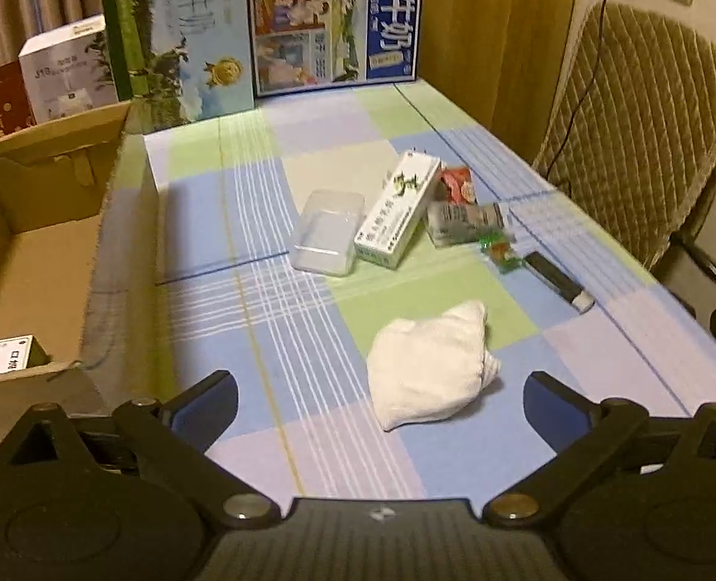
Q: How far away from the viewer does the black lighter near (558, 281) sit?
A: 39.1 centimeters
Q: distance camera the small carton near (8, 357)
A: 28.4 centimeters
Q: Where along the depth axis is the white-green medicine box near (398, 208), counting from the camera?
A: 41.8 centimeters
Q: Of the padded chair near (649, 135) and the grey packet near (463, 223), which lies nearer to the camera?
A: the grey packet
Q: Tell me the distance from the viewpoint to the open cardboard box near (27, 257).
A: 41.4 centimeters
